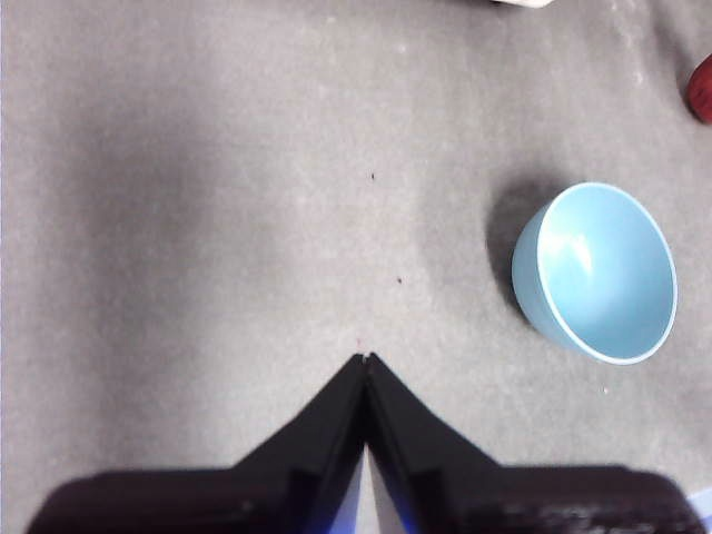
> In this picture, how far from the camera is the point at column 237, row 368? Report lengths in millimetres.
275 mm.
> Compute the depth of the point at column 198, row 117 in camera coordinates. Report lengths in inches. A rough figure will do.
12 in.
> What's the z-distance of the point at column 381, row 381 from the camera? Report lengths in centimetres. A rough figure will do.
11 cm.
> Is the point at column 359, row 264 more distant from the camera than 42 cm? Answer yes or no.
No.
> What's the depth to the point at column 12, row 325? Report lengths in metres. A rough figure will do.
0.24 m.
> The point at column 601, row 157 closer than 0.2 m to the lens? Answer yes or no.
No.
